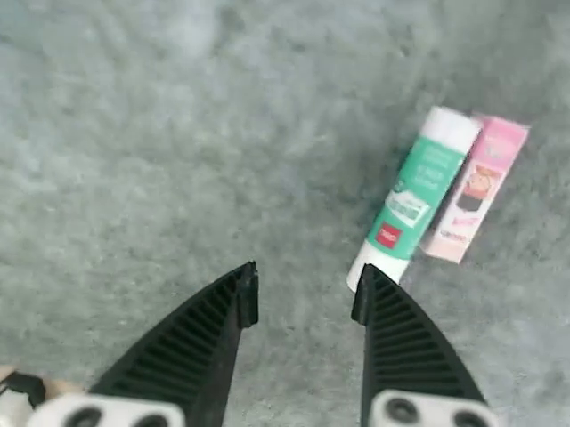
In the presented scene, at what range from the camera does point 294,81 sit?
163mm

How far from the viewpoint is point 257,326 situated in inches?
7.64

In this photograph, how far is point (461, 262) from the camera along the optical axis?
0.191 meters

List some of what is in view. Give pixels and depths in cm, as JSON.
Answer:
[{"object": "pink packet", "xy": [471, 191], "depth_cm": 16.5}, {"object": "glue stick", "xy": [415, 200], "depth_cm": 16.4}, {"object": "grey mat", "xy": [134, 132], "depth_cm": 16.5}]

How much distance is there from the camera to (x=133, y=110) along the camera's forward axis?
0.163 metres

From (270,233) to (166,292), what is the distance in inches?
2.21

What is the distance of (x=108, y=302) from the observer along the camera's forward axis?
0.612 ft

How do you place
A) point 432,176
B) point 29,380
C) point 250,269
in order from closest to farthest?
1. point 250,269
2. point 432,176
3. point 29,380

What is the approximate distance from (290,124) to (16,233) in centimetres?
12.8

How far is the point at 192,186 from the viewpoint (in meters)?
0.173

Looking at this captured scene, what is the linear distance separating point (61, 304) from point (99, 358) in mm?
33

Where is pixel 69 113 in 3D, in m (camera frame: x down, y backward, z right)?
(-0.040, -0.162, -0.090)

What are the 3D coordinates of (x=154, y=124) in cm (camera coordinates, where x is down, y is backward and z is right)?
(-3.7, -16.5, -5.7)

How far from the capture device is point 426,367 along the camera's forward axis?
87 mm

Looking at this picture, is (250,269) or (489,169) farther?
(489,169)

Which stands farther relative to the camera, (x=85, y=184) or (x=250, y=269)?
(x=85, y=184)

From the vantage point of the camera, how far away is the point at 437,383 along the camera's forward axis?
82 mm

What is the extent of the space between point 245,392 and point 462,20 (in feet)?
0.645
